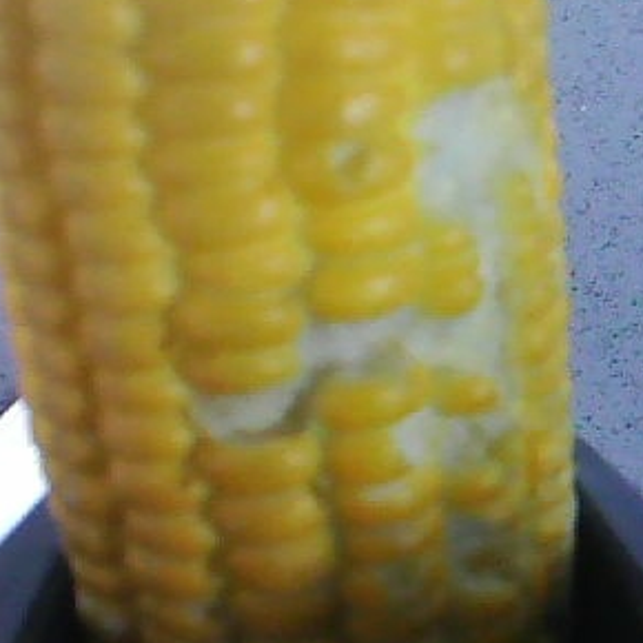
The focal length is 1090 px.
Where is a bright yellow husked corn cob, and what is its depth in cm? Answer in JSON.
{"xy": [256, 9], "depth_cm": 7.4}
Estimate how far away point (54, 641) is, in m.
0.089
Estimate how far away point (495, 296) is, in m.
0.086
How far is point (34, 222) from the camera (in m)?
0.083
